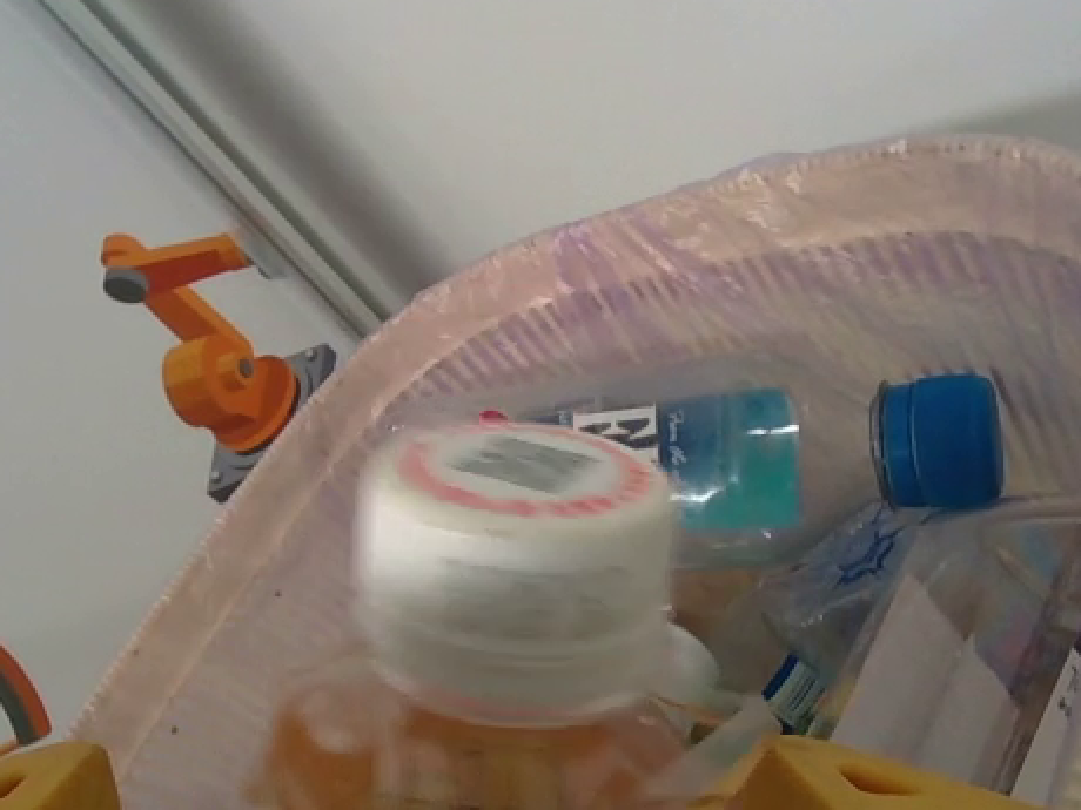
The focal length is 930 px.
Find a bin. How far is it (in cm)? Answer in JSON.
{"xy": [656, 243], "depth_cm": 25.8}
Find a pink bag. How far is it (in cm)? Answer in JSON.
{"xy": [224, 665], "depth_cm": 28.4}
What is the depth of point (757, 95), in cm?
39.5
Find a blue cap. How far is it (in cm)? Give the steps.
Pixel: (941, 440)
Edges: (937, 376), (937, 508)
Size in the image = 508 - 376 = 132 px
Real size: about 3.0 cm
Depth = focal length * real size / size in the image = 930 * 3.0 / 132 = 21.1 cm
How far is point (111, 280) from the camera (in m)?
0.536
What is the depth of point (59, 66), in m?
0.516
